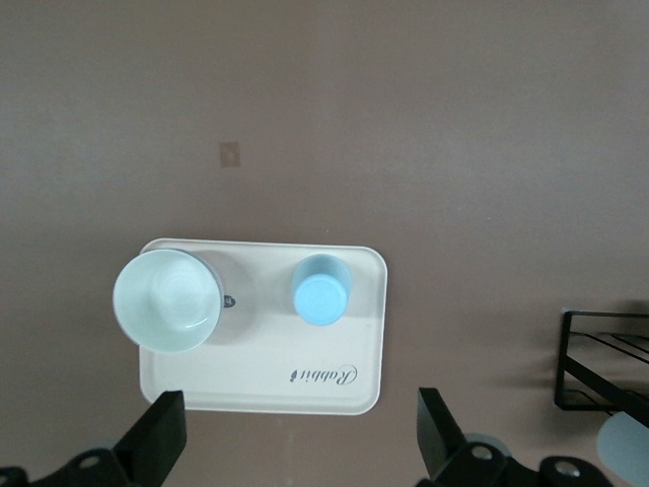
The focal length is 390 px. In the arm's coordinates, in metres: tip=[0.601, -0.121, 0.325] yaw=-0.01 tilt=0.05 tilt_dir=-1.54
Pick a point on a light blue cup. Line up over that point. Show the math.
Light blue cup: pixel (320, 278)
Going straight down, the gripper lands at: (317, 274)
Error right in the image: about 0.004 m
Error up in the image: about -0.003 m
Image right, in the arm's axes = (cos(yaw), sin(yaw)) = (cos(-0.01), sin(-0.01)) = (1.000, -0.010)
Image up, in the arm's axes = (-sin(yaw), cos(yaw)) = (0.010, 1.000)
Move = error right * image right + error up * image up = 0.004 * (1.000, -0.010) + (-0.003) * (0.010, 1.000) = (0.004, -0.003) m
Goal = tip + move = (0.601, -0.121) + (0.004, -0.003) = (0.605, -0.124) m
Length of the move = sqrt(0.004^2 + (-0.003)^2) = 0.005 m
Lined up already (within 0.02 m)? 0.005 < 0.02, so yes
